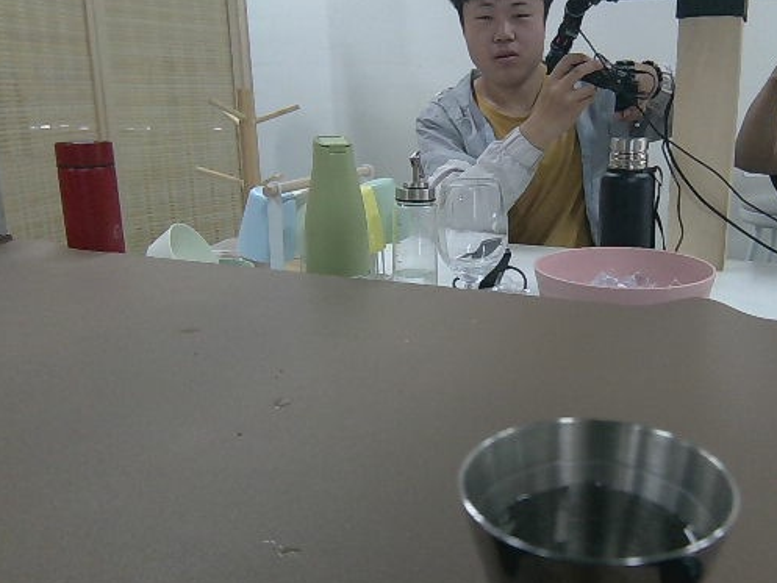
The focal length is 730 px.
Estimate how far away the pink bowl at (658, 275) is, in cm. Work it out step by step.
Actual size ≈ 19.6 cm
Edges: (537, 275), (715, 275)
Size in the image = 715 - 537 = 178 px
Distance = focal length * actual size / size in the image = 730 * 19.6 / 178 = 80.4 cm
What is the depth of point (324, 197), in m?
0.773
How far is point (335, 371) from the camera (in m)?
0.486
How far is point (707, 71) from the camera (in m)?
1.130
